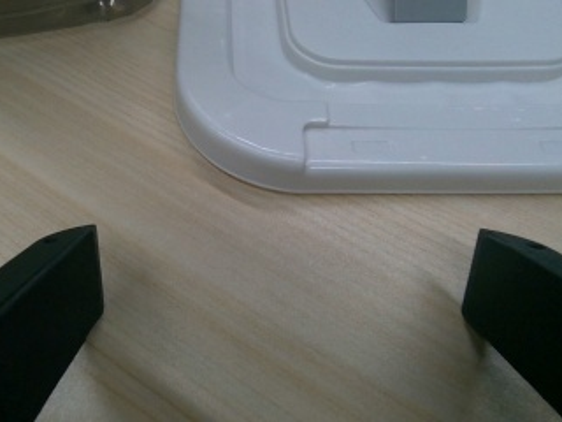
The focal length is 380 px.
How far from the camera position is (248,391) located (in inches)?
3.48

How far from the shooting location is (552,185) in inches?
4.56

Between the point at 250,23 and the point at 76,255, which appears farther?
the point at 250,23

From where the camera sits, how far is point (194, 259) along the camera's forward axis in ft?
0.336

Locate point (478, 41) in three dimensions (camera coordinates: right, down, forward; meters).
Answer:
(0.064, -0.055, 0.131)

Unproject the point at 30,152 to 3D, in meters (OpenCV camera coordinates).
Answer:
(-0.079, -0.019, 0.113)

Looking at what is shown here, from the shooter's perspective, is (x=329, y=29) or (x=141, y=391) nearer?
(x=141, y=391)

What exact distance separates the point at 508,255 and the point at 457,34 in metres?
0.089

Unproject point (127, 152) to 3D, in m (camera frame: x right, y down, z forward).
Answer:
(-0.048, -0.019, 0.116)

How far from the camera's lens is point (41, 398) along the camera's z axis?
2.30 inches

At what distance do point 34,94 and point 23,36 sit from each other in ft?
0.102

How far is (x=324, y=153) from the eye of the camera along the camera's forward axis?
0.107 m

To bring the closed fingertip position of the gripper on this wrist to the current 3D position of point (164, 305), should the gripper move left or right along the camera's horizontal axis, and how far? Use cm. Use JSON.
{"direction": "left", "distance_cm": 2.8}

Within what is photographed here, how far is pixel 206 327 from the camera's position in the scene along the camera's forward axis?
94mm

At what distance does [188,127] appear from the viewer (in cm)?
11.1

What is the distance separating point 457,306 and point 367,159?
0.045 meters

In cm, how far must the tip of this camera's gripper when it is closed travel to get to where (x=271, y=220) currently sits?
0.5

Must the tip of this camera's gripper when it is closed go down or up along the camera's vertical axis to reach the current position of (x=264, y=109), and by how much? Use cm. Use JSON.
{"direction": "up", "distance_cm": 3.6}

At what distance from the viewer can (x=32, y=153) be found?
0.113 m

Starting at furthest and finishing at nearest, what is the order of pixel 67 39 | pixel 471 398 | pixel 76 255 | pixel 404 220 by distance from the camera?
pixel 67 39
pixel 404 220
pixel 471 398
pixel 76 255

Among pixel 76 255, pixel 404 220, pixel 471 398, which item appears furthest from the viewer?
pixel 404 220

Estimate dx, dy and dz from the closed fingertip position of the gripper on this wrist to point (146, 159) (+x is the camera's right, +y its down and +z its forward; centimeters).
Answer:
(-4.0, -2.3, 0.3)

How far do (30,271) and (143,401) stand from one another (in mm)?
45

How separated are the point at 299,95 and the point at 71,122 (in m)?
0.075

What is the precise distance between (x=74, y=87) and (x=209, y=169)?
0.059m

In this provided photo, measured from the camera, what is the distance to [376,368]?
3.67 inches
